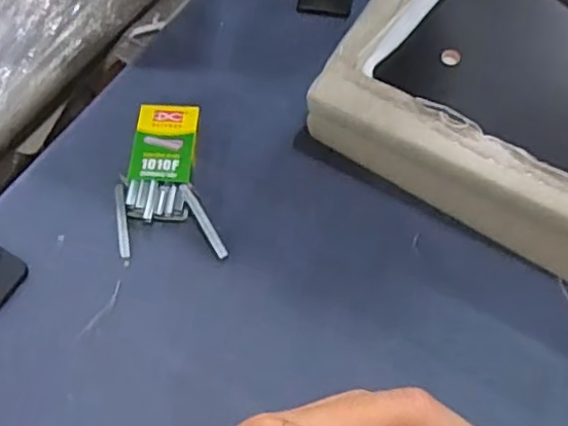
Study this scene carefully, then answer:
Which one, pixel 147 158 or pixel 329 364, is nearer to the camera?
pixel 329 364

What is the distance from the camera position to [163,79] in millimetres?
864

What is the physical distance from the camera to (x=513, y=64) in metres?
0.734

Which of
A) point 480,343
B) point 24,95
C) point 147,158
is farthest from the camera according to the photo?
point 24,95

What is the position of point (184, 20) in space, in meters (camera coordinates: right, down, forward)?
(-0.138, -0.266, 0.908)

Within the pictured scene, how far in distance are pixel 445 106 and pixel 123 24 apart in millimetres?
539

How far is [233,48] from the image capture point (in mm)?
898

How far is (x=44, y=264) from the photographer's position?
75.6 cm

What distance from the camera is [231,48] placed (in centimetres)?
89.8

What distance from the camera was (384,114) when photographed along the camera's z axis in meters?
0.696

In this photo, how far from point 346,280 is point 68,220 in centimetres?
33.7

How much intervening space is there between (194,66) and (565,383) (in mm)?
595

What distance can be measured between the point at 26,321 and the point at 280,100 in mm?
419

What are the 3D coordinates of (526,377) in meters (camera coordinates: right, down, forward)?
(0.254, 0.173, 0.680)

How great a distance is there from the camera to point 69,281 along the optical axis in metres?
0.747

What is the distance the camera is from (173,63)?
0.879 m

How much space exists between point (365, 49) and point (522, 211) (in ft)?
0.796

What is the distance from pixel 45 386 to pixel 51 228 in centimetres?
18.5

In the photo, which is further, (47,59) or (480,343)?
(47,59)

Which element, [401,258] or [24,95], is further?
[24,95]

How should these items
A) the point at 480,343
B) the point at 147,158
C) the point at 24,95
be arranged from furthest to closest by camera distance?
the point at 24,95 → the point at 147,158 → the point at 480,343

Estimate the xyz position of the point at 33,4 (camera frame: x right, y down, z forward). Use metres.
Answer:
(-0.369, -0.306, 0.964)

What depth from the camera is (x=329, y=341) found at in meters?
0.713
